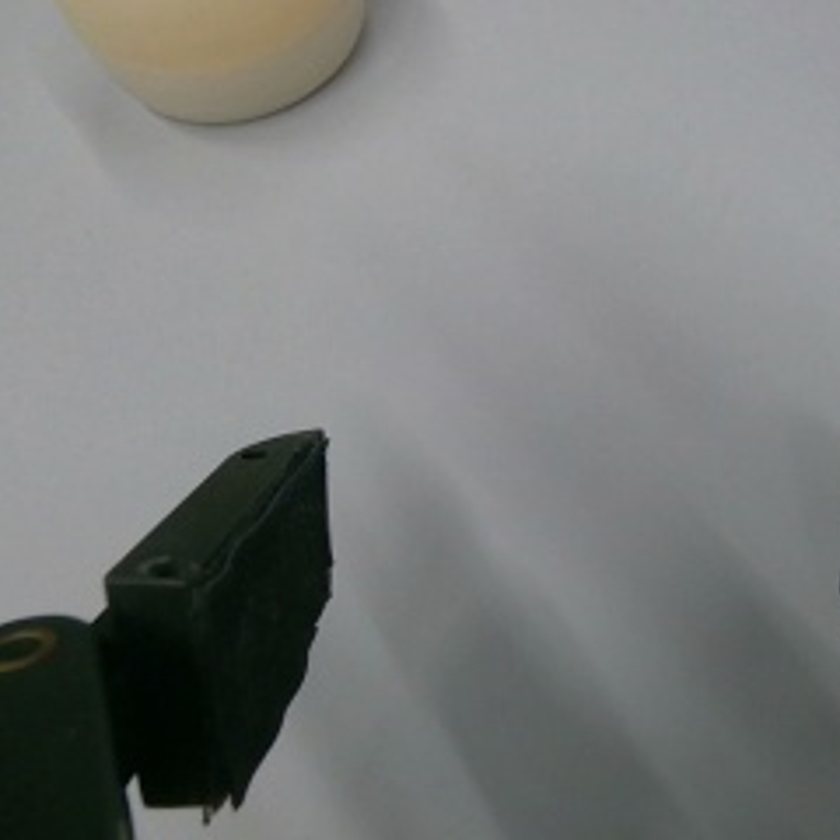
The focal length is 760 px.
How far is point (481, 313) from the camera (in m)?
0.14
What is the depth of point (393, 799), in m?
0.11
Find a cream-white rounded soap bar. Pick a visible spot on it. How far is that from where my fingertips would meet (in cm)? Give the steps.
Where the fingertips would meet: at (573, 464), depth ~ 11.2 cm
Cream-white rounded soap bar: at (218, 61), depth ~ 15.3 cm
Forward = object depth - fingertip depth = 15.3 - 11.2 = 4.1 cm
Right of the fingertips ~ -6.8 cm
Down from the fingertips ~ -7.9 cm
Total distance = sqrt(forward**2 + right**2 + down**2) = sqrt(4.1**2 + (-6.8)**2 + (-7.9)**2) = 11.2 cm
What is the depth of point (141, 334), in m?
0.15
